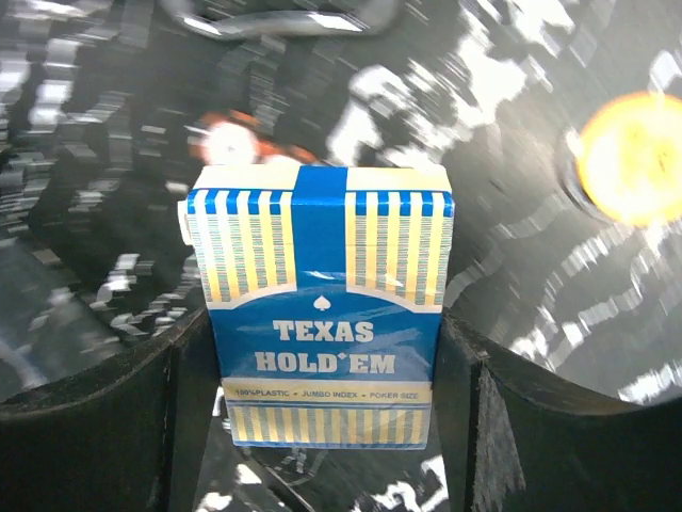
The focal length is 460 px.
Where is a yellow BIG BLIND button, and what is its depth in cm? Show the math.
Position in the image: (646, 155)
Opposite edges: (634, 94), (656, 221)
Span in the image = √((656 − 634)² + (221 − 94)²) = 129 px
True span ≈ 5.5 cm
Depth = focal length × true span / span in the image = 460 × 5.5 / 129 = 19.6 cm
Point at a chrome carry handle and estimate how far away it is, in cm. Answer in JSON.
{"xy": [291, 24], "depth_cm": 22.2}
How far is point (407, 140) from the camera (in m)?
0.223
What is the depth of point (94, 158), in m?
0.272
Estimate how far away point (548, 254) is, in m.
0.214
